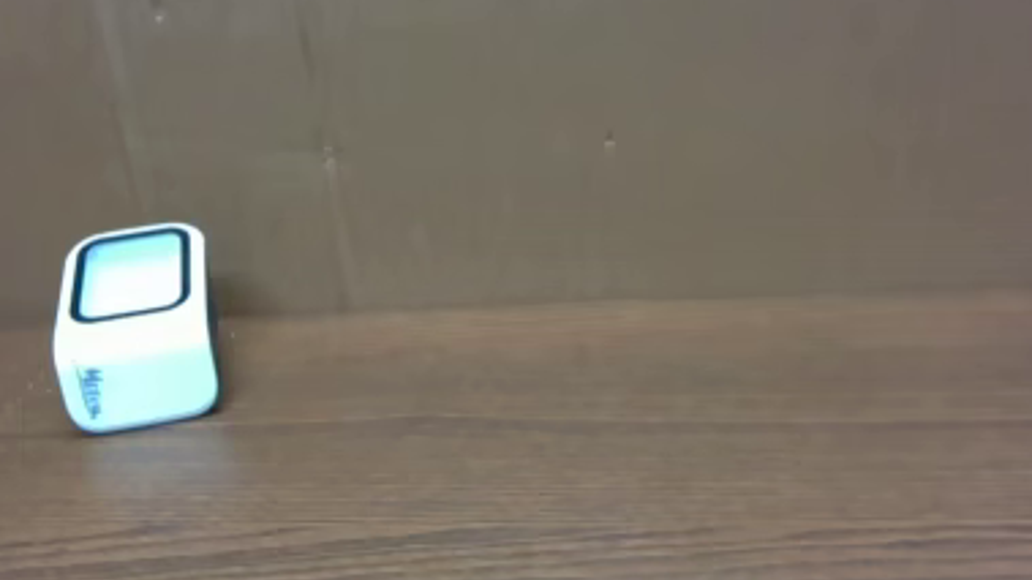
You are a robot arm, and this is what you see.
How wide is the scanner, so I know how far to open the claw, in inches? about 3.6 inches
